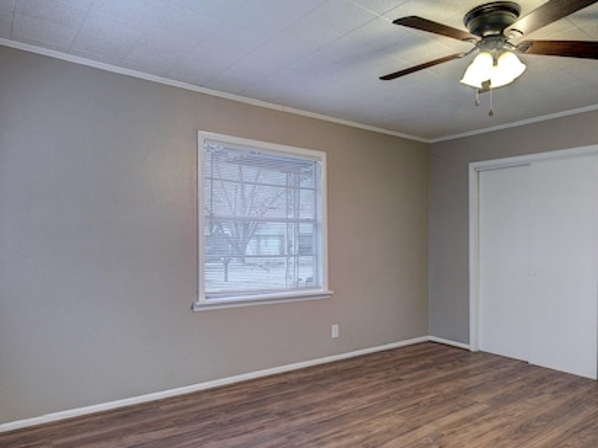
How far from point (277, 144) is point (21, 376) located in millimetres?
2708

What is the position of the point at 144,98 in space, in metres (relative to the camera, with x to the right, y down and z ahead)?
(-1.19, -0.97, 3.51)

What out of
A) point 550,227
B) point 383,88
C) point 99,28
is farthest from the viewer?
point 550,227

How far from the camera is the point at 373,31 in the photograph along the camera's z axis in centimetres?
267

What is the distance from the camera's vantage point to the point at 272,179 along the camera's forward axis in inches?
166

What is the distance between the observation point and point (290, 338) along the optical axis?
4209 millimetres

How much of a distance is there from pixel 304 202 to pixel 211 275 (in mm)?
1215

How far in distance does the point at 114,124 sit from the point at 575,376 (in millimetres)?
4599

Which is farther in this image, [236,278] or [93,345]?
[236,278]

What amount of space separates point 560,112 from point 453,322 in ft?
8.31

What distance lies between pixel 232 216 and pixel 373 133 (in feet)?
6.56

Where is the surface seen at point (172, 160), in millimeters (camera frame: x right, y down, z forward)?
(-1014, -503, 3611)

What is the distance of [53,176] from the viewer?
3106 millimetres

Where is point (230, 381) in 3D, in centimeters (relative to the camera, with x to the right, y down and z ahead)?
(-60, 139, 382)

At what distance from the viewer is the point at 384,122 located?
472cm

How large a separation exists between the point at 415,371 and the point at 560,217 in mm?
2086

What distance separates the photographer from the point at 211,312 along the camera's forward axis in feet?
12.3

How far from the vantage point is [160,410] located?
3.24 metres

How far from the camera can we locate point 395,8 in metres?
2.41

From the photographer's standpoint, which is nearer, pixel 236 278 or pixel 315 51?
pixel 315 51

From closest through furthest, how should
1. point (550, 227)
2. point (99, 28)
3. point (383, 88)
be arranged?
1. point (99, 28)
2. point (383, 88)
3. point (550, 227)

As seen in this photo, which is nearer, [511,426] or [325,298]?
[511,426]

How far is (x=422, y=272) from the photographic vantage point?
537 cm
